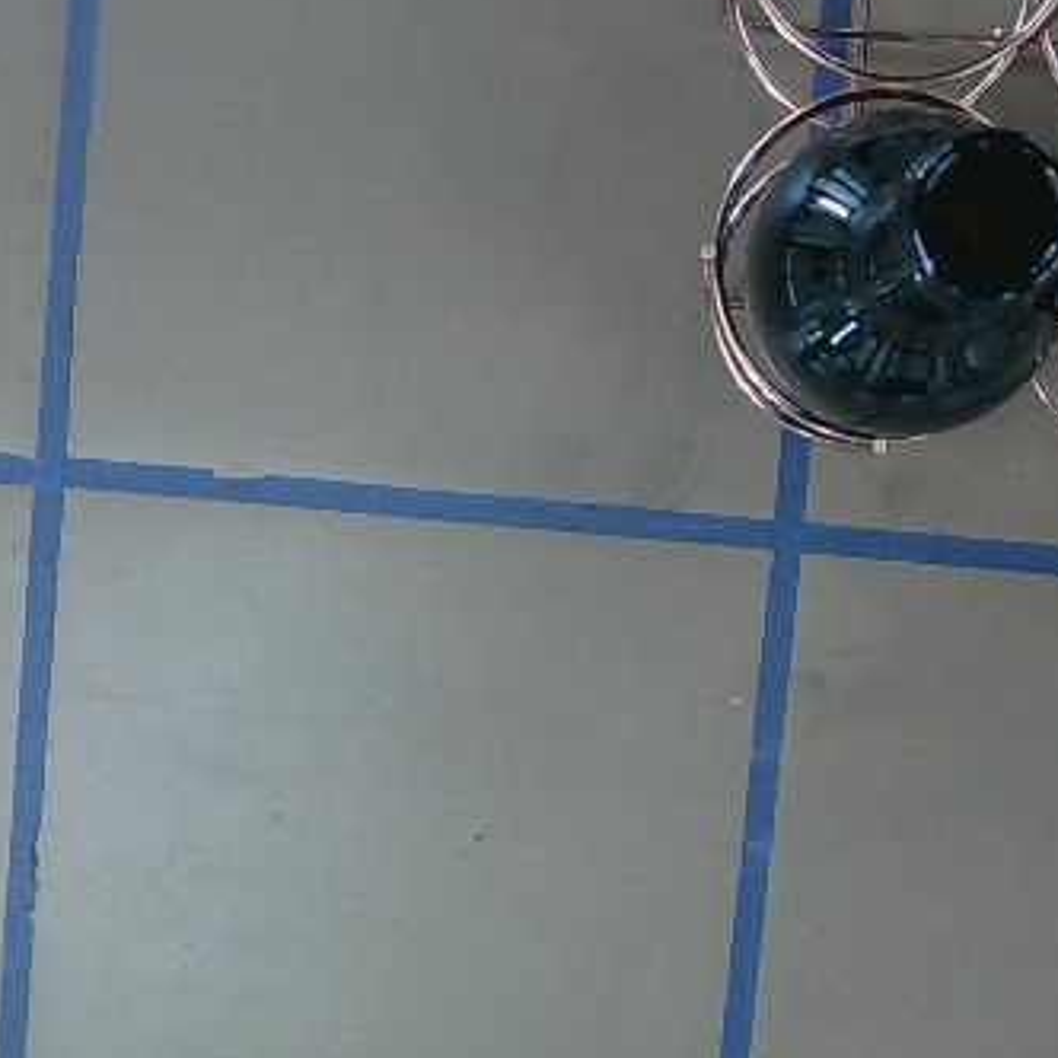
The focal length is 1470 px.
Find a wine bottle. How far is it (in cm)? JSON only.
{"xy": [913, 240], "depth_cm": 22.8}
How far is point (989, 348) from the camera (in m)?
0.307
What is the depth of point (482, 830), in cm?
49.2
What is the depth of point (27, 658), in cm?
49.2
